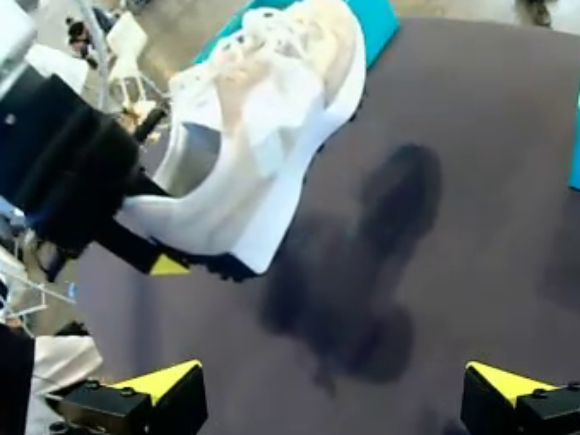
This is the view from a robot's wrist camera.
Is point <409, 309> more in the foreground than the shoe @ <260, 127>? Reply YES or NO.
NO.
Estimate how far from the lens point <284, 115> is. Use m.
0.262 meters.
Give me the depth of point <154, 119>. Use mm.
232 millimeters.
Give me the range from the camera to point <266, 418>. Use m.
0.430 meters.
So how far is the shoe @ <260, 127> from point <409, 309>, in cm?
27.9 centimeters.
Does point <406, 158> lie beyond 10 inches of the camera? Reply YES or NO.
YES.
